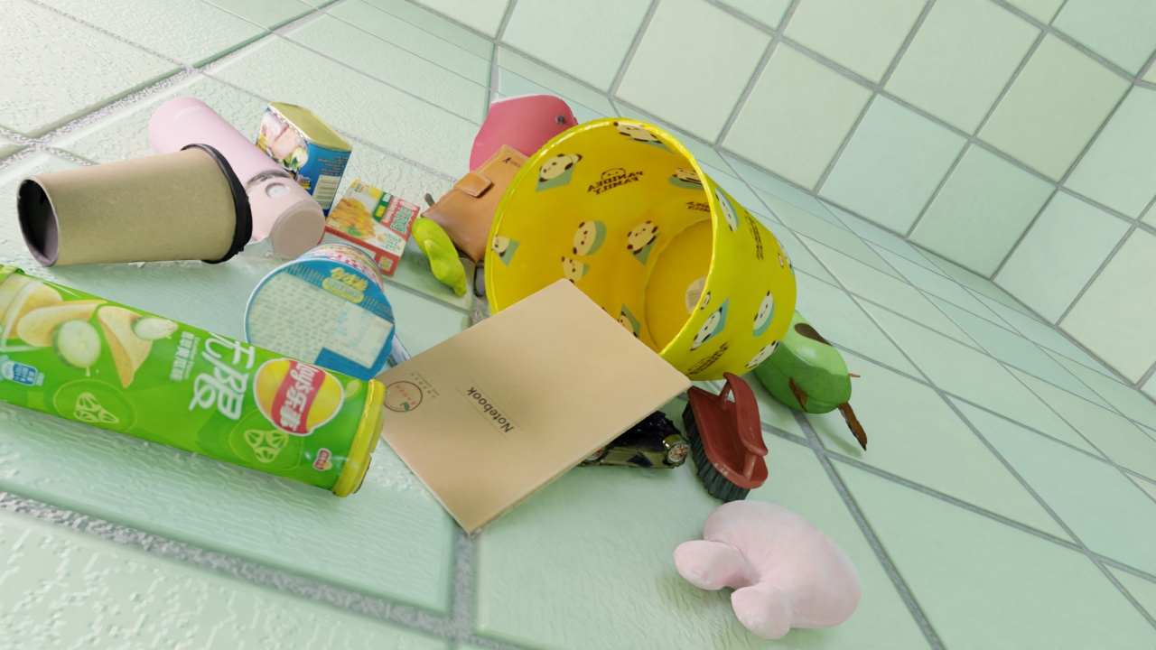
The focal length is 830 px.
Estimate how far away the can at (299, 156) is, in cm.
82.1
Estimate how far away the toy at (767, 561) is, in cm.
59.1
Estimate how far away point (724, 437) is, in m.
0.71
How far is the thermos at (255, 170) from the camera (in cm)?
74.2
